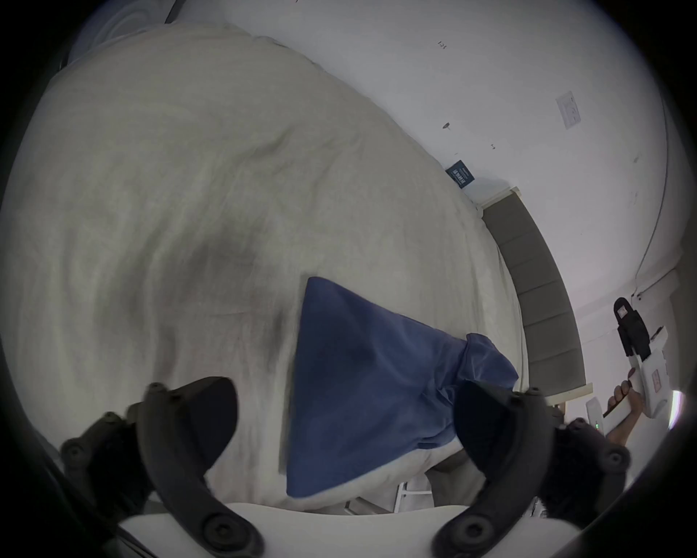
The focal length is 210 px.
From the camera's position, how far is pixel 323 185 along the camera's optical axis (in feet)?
0.770

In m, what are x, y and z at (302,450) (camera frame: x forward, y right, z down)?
(0.119, -0.035, 0.129)

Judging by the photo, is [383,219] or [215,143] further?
[383,219]

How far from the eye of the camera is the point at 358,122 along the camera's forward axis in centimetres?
40.9

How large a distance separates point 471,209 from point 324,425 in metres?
1.114

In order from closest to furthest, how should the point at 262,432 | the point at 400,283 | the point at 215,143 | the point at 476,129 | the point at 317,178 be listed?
the point at 262,432 → the point at 215,143 → the point at 317,178 → the point at 400,283 → the point at 476,129

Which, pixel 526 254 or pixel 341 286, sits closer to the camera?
pixel 341 286

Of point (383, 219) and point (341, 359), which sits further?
point (383, 219)

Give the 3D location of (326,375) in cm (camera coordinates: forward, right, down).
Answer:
(15.5, -1.8, 7.7)

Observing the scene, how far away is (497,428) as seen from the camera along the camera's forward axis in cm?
4.8

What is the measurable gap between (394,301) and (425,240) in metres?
0.176

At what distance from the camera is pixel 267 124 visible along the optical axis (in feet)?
0.689

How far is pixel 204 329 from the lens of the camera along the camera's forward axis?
113 millimetres

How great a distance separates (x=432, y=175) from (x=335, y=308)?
67.6 cm

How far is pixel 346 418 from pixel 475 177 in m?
1.384

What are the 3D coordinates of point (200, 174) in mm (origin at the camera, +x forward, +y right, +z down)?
(138, -134, -95)

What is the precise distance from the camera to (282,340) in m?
0.146

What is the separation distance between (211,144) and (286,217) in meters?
0.120

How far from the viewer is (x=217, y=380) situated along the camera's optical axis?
6.8 cm

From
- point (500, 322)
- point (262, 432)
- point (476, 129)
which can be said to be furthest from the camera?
point (476, 129)

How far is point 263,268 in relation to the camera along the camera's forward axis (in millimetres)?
155

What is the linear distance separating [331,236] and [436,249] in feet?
0.847

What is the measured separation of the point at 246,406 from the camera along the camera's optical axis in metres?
0.112
